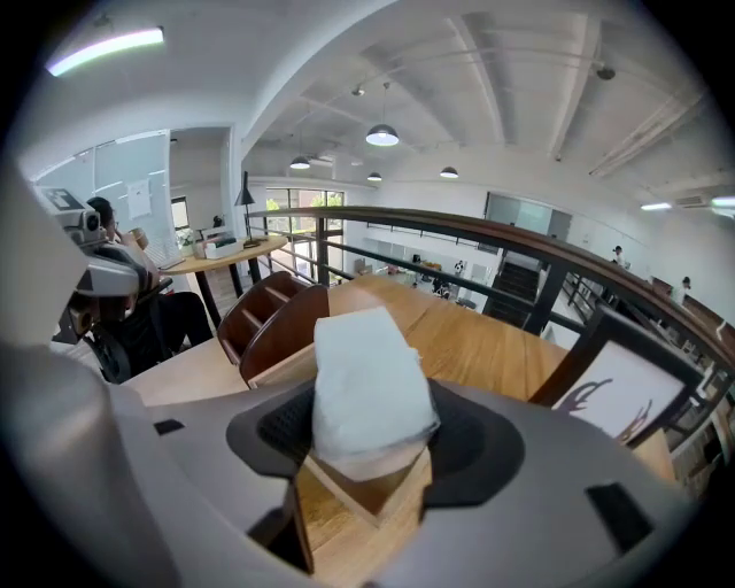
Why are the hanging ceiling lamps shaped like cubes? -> They aren't cubes; the hanging lamps have rounded, dome-shaped shades.
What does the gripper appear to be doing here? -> Handling a pack of white tissues
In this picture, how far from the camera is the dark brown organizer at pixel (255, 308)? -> Looks like 0.25 meters.
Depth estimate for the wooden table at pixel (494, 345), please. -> 0.33 meters, roughly.
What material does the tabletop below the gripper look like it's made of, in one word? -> Wood
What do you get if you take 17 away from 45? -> Taking 17 away from 45 leaves 28.
